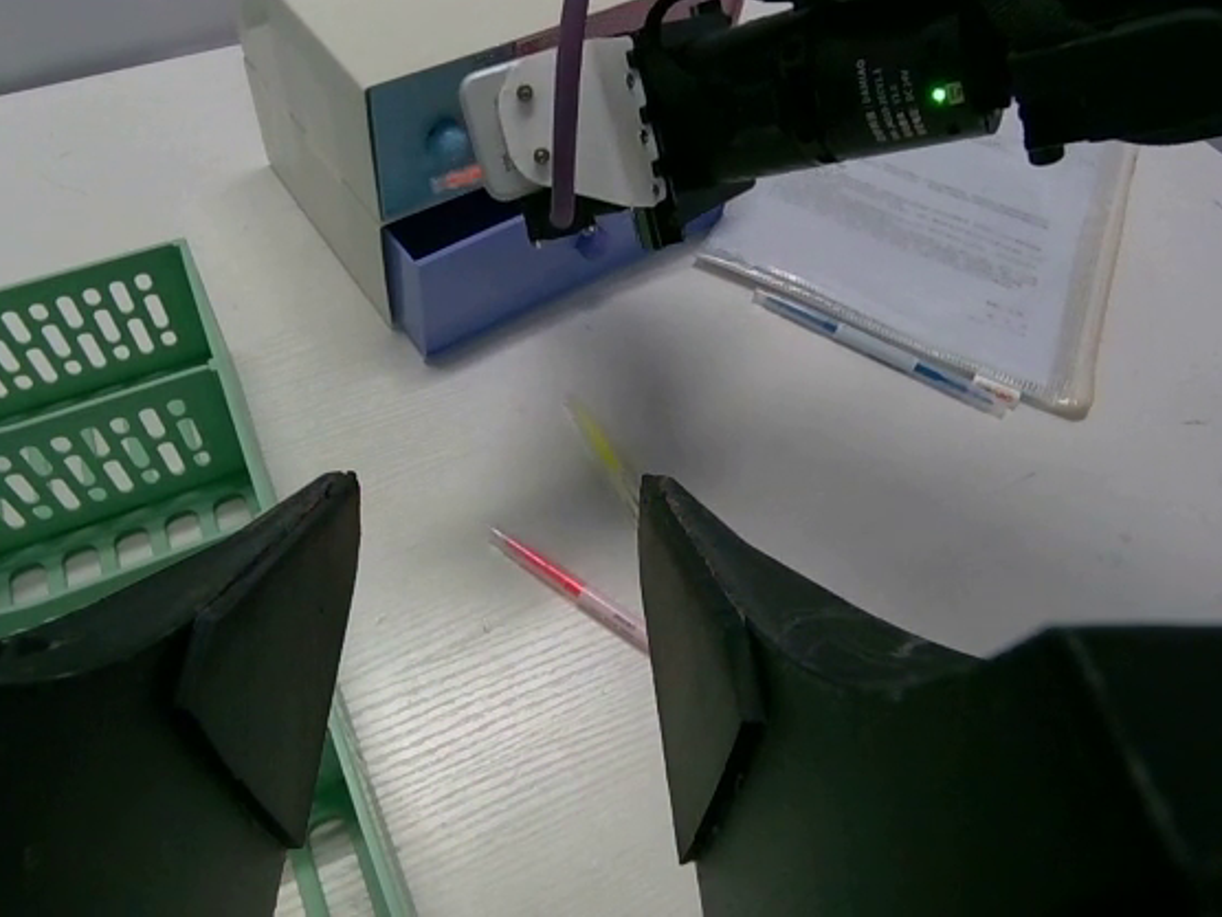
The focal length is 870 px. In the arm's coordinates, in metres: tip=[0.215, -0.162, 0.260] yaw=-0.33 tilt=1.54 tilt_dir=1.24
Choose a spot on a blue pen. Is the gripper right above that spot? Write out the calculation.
Blue pen: pixel (950, 383)
Where the gripper would land: (467, 818)
Error right in the image: about 0.263 m
Error up in the image: about 0.228 m
Image right, in the arm's axes = (cos(yaw), sin(yaw)) = (cos(-0.33), sin(-0.33)) = (0.946, -0.324)
Image up, in the arm's axes = (-sin(yaw), cos(yaw)) = (0.324, 0.946)
Move = error right * image right + error up * image up = 0.263 * (0.946, -0.324) + 0.228 * (0.324, 0.946) = (0.323, 0.130) m
New position = tip + move = (0.215, -0.162) + (0.323, 0.130) = (0.538, -0.032) m
Distance to move = sqrt(0.323^2 + 0.130^2) = 0.348 m
Lined up (within 0.02 m)? 0.348 >= 0.02, so no
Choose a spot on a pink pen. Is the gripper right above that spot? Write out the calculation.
Pink pen: pixel (603, 610)
Where the gripper would land: (467, 818)
Error right in the image: about 0.059 m
Error up in the image: about 0.088 m
Image right, in the arm's axes = (cos(yaw), sin(yaw)) = (cos(-0.33), sin(-0.33)) = (0.946, -0.324)
Image up, in the arm's axes = (-sin(yaw), cos(yaw)) = (0.324, 0.946)
Move = error right * image right + error up * image up = 0.059 * (0.946, -0.324) + 0.088 * (0.324, 0.946) = (0.084, 0.064) m
New position = tip + move = (0.215, -0.162) + (0.084, 0.064) = (0.299, -0.098) m
Distance to move = sqrt(0.084^2 + 0.064^2) = 0.106 m
Lined up (within 0.02 m)? 0.106 >= 0.02, so no
